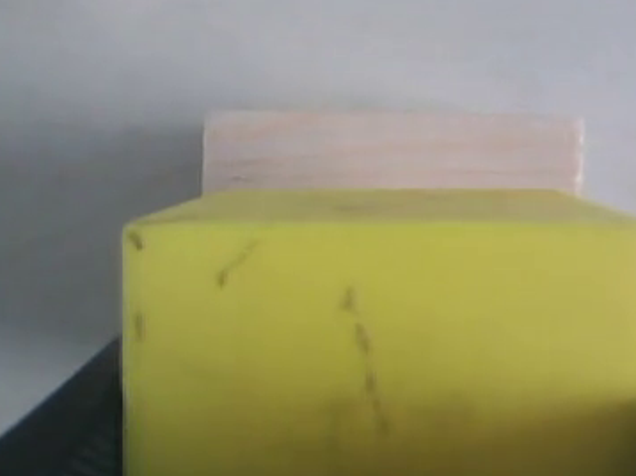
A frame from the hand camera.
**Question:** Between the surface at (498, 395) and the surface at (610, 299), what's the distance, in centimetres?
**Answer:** Approximately 1.5cm.

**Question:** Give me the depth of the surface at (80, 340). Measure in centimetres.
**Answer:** Approximately 27.9cm.

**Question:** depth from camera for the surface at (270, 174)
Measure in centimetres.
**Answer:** Approximately 18.7cm.

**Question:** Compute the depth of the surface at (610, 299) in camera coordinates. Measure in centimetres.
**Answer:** Approximately 9.0cm.

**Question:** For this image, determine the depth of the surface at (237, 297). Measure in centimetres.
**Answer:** Approximately 9.1cm.

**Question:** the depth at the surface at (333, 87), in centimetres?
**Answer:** Approximately 26.2cm.

